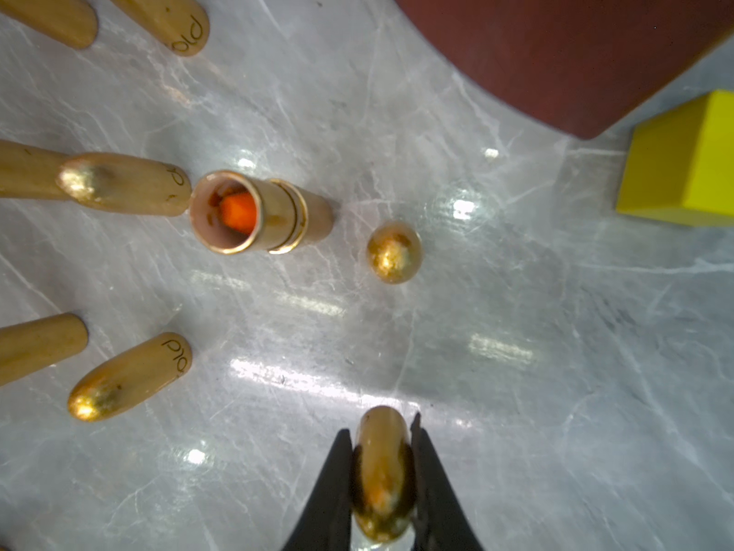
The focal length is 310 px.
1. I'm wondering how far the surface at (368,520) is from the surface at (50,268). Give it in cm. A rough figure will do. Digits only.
16
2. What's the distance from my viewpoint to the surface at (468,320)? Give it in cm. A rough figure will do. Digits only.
12
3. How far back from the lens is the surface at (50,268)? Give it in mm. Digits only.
141
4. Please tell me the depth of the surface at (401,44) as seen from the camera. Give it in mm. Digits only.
110
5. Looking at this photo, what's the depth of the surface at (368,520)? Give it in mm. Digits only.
73
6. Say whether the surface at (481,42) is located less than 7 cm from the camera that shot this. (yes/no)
no
